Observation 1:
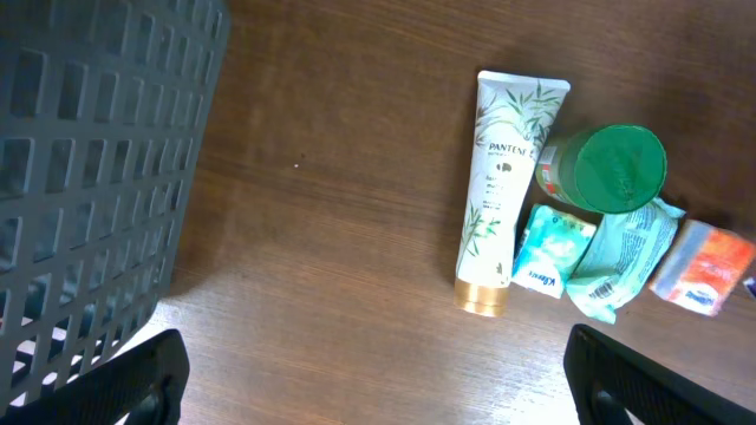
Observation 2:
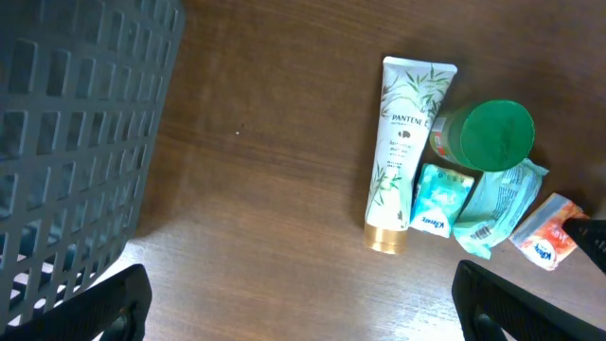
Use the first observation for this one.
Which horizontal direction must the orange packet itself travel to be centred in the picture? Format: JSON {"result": "left"}
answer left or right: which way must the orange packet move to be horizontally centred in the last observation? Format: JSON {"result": "left"}
